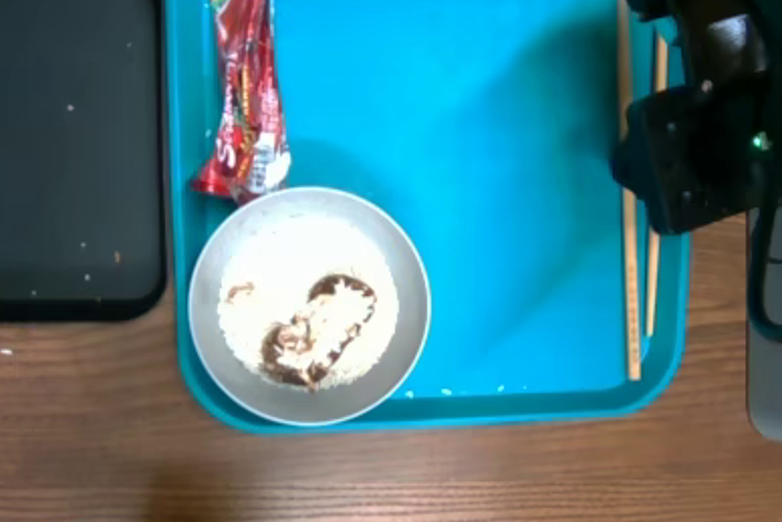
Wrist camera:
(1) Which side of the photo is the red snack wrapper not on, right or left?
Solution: Right.
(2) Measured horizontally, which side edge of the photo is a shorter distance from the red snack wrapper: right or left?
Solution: Left.
